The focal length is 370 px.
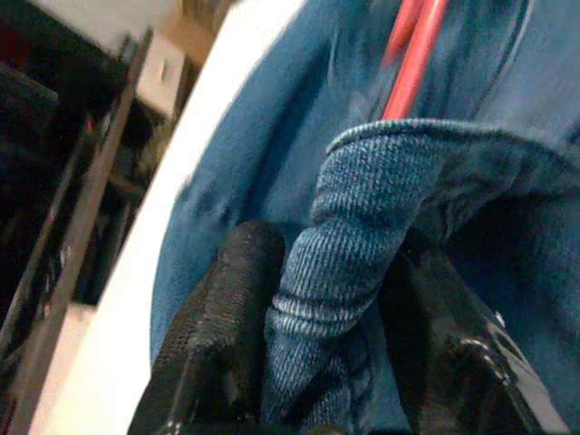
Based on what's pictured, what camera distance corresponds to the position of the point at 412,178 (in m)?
0.063

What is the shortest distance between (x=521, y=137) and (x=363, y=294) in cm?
4.8

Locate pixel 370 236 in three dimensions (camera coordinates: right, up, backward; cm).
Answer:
(1.4, -0.3, -6.5)

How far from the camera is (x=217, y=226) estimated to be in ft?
0.377

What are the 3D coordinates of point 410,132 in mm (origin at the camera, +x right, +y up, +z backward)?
(20, 14, -62)

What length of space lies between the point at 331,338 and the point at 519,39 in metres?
0.096

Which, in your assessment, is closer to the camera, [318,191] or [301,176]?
[318,191]

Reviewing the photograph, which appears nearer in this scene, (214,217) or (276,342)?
(276,342)

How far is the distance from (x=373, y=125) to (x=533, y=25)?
0.075m

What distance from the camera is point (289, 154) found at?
4.66 inches

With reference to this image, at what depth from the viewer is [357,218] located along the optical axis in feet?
0.213

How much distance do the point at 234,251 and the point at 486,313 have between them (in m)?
0.048

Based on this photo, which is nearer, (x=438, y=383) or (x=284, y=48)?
(x=438, y=383)

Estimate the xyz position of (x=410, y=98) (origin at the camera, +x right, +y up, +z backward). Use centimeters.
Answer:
(2.5, 2.5, -7.7)

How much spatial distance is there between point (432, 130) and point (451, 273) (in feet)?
0.088

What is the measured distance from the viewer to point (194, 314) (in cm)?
6.2

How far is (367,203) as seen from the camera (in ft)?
0.209

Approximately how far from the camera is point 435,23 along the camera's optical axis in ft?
0.247

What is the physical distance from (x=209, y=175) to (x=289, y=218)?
28 millimetres

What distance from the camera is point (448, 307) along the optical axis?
0.062 metres

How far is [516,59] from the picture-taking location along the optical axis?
100 mm
